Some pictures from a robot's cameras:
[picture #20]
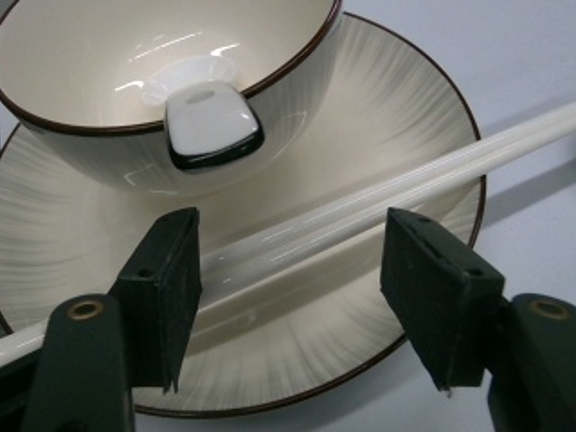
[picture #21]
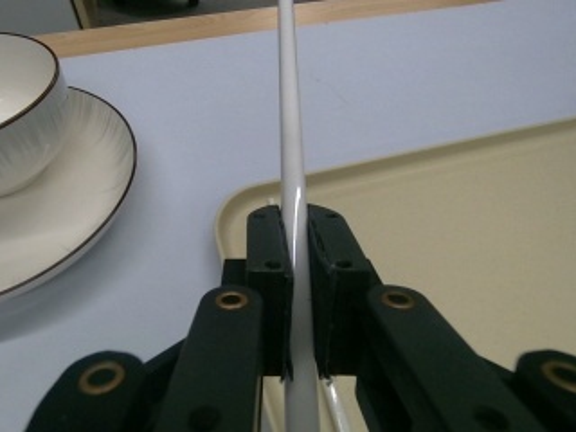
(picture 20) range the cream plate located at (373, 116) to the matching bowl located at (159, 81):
0.093 metres
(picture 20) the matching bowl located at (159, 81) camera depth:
0.162 metres
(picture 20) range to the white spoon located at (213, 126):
0.072 metres
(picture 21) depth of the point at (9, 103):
0.244 metres
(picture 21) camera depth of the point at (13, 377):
0.175 metres
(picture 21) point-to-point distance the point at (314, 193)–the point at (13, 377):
0.195 metres
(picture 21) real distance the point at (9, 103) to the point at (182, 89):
0.131 metres
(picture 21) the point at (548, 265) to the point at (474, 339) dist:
0.075 metres
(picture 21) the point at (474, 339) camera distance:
0.210 metres
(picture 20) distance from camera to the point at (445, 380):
0.073 metres
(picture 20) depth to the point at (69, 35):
0.141 metres
